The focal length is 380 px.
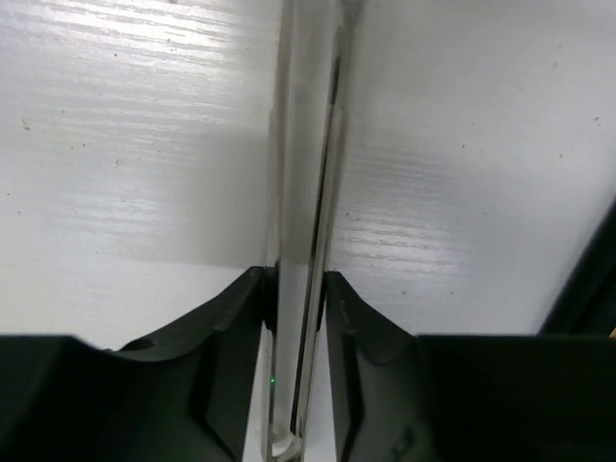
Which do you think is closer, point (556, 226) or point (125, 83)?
point (125, 83)

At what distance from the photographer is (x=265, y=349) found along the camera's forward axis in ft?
0.573

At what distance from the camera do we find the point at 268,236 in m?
0.149

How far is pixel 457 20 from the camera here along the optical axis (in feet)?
0.394

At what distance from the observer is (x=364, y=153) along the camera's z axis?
5.41 inches

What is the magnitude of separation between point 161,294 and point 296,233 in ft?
0.205

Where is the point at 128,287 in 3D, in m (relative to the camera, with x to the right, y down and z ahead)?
(-0.074, 0.022, 0.154)

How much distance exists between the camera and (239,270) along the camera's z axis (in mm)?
155

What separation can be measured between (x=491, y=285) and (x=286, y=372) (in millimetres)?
103

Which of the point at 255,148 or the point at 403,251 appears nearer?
the point at 255,148

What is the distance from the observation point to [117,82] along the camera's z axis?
0.120 metres

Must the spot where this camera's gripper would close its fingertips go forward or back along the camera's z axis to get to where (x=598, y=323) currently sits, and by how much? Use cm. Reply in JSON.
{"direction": "forward", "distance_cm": 2.4}

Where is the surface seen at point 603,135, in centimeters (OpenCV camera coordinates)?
(11.1, -3.7, 14.1)

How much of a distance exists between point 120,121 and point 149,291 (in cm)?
6.8

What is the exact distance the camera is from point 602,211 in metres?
0.155

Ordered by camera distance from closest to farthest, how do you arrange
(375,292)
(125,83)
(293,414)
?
(125,83), (375,292), (293,414)

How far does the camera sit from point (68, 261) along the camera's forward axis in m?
0.147

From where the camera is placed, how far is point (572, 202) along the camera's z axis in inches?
6.00

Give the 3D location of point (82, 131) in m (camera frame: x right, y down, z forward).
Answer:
(-0.076, -0.035, 0.126)

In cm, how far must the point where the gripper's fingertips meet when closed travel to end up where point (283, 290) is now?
1.4

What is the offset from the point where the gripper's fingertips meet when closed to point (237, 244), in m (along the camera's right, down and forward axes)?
(-0.022, -0.013, 0.000)

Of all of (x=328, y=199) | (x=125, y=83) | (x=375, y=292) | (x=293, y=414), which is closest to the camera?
(x=125, y=83)

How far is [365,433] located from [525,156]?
0.126 m

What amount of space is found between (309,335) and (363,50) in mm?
119

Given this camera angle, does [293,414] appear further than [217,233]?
Yes

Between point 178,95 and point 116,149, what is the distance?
2.9 centimetres

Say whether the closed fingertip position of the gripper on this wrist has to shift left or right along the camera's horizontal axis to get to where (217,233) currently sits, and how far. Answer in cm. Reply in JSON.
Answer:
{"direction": "left", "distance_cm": 2.9}
